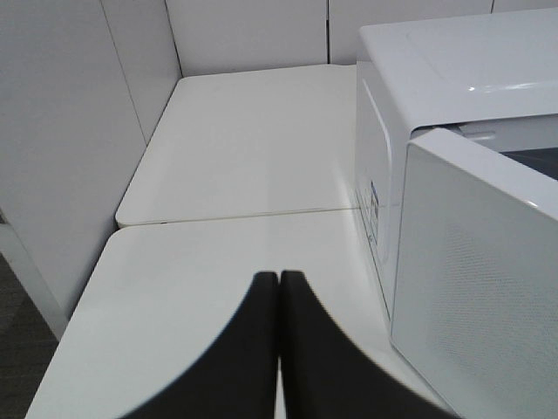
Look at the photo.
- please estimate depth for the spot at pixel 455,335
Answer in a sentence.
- From where the picture was taken, the spot at pixel 455,335 is about 34.1 centimeters away.
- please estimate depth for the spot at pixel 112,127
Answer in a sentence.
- From where the picture was taken, the spot at pixel 112,127 is about 68.6 centimeters away.
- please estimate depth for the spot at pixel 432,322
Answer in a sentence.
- From where the picture was taken, the spot at pixel 432,322 is about 36.4 centimeters away.
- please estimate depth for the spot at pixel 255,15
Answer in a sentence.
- From where the picture was taken, the spot at pixel 255,15 is about 101.7 centimeters away.
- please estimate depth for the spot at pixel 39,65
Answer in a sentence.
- From where the picture was taken, the spot at pixel 39,65 is about 50.2 centimeters away.
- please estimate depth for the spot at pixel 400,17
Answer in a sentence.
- From where the picture was taken, the spot at pixel 400,17 is about 99.7 centimeters away.
